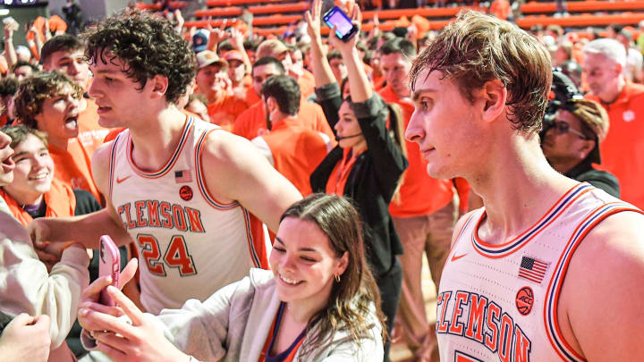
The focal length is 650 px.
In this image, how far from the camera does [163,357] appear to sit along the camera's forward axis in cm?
141

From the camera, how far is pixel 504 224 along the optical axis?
139 cm

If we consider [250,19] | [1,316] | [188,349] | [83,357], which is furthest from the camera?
[250,19]

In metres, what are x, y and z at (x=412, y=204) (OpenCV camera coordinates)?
(0.59, 0.15, 4.22)

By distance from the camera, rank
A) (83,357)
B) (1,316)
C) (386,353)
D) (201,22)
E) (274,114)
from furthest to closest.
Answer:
1. (201,22)
2. (274,114)
3. (386,353)
4. (83,357)
5. (1,316)

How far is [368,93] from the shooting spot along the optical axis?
11.5ft

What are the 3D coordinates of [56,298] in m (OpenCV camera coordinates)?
(-0.77, 0.34, 1.89)

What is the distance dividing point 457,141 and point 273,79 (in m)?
3.47

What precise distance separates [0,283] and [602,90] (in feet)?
14.9

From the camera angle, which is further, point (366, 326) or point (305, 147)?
point (305, 147)

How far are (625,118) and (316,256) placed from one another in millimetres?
3678

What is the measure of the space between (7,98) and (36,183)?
98.3 inches

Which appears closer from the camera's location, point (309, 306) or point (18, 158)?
point (309, 306)

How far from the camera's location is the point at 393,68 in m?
5.01

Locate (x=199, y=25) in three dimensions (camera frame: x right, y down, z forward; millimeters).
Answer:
(-3637, -4636, 19406)

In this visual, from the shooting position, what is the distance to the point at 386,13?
1934 centimetres

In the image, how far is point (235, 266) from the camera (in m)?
2.49

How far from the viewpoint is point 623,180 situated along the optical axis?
4.70 m

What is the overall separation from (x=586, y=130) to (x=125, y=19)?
196 centimetres

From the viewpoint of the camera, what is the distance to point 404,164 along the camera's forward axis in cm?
361

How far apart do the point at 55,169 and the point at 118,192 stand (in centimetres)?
110

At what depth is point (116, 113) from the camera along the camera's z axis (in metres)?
2.31
